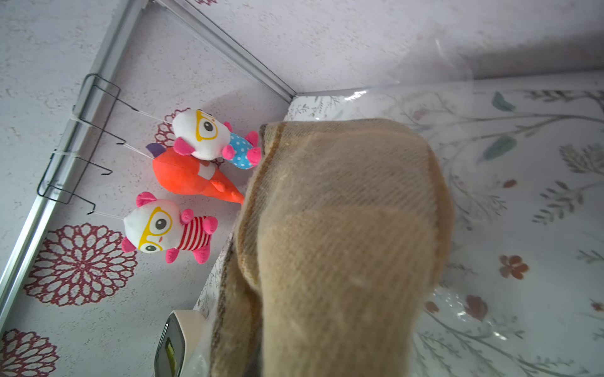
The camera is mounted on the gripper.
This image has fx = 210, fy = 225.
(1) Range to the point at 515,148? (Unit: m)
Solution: 0.199 m
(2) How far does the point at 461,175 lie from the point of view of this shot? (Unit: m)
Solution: 0.223 m
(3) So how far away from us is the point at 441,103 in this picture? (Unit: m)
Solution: 0.268 m
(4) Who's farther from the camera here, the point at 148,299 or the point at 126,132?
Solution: the point at 148,299
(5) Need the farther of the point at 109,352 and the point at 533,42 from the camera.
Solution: the point at 109,352
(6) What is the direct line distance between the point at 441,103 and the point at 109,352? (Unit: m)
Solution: 0.926 m
